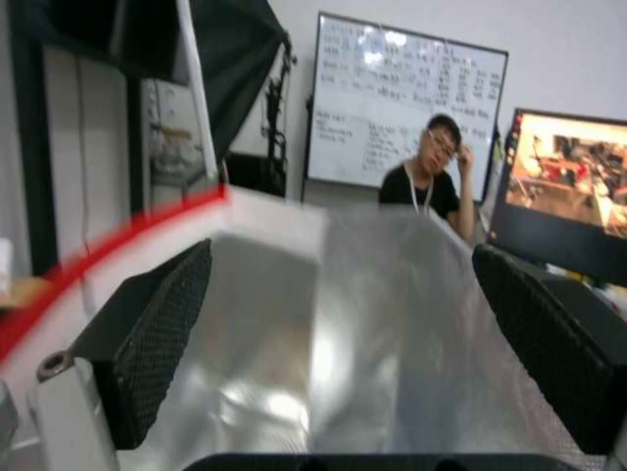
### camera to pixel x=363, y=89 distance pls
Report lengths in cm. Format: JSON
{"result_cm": 240.2}

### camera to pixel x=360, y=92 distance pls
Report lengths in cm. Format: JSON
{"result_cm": 240.3}

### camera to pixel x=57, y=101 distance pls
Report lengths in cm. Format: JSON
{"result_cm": 79.0}

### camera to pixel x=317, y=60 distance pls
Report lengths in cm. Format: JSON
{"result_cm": 232.7}

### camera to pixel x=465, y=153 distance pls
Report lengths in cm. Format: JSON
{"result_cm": 160.4}

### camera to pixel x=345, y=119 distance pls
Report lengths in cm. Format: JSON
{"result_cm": 243.1}

